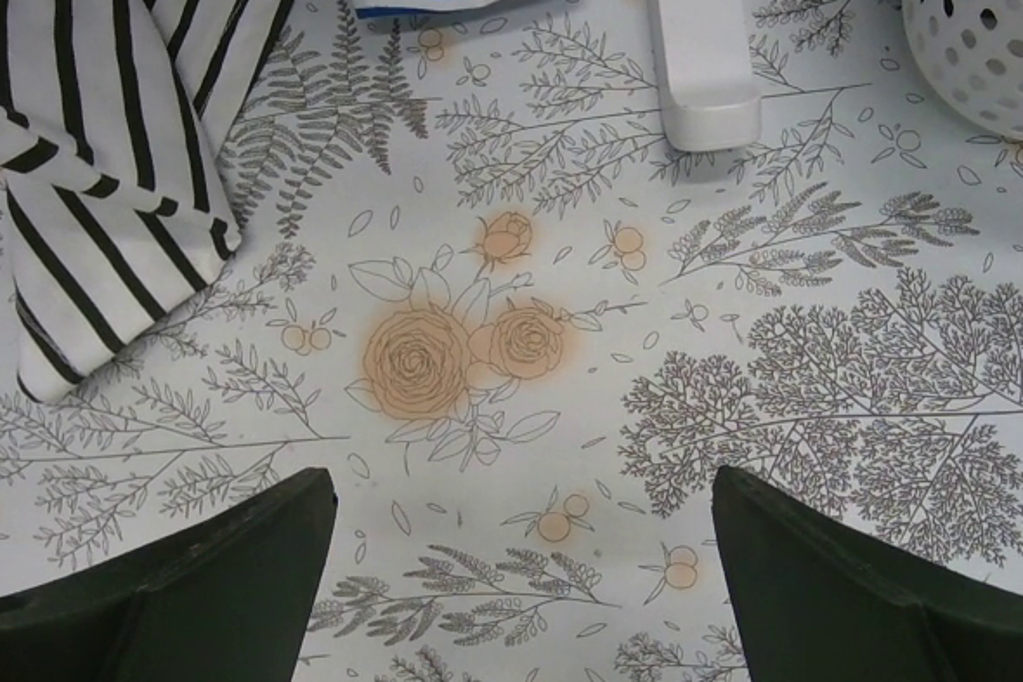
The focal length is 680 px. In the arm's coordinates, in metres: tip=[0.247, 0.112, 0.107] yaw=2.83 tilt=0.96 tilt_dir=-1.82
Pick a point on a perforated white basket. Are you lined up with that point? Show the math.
Perforated white basket: pixel (996, 39)
Spot straight below the gripper: (549, 475)
Error right in the picture ≈ 0.129 m
Error up in the picture ≈ 0.121 m
Picture right, in the arm's axes = (cos(yaw), sin(yaw)) = (cos(2.83), sin(2.83)) = (-0.952, 0.307)
Picture up, in the arm's axes = (-sin(yaw), cos(yaw)) = (-0.307, -0.952)
Move = error right * picture right + error up * picture up = 0.129 * (-0.952, 0.307) + 0.121 * (-0.307, -0.952) = (-0.160, -0.076) m
New position = tip + move = (0.247, 0.112) + (-0.160, -0.076) = (0.087, 0.036) m
Length of the move = sqrt((-0.160)^2 + (-0.076)^2) = 0.177 m
Lined up (within 0.02 m)? 0.177 >= 0.02, so no
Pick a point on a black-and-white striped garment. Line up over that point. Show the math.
Black-and-white striped garment: pixel (113, 78)
Spot straight below the gripper: (549, 475)
Error right in the picture ≈ -0.148 m
Error up in the picture ≈ 0.137 m
Picture right, in the arm's axes = (cos(yaw), sin(yaw)) = (cos(2.83), sin(2.83)) = (-0.952, 0.307)
Picture up, in the arm's axes = (-sin(yaw), cos(yaw)) = (-0.307, -0.952)
Move = error right * picture right + error up * picture up = -0.148 * (-0.952, 0.307) + 0.137 * (-0.307, -0.952) = (0.099, -0.176) m
New position = tip + move = (0.247, 0.112) + (0.099, -0.176) = (0.346, -0.064) m
Length of the move = sqrt(0.099^2 + (-0.176)^2) = 0.202 m
Lined up before the move (within 0.02 m)? 0.202 >= 0.02, so no
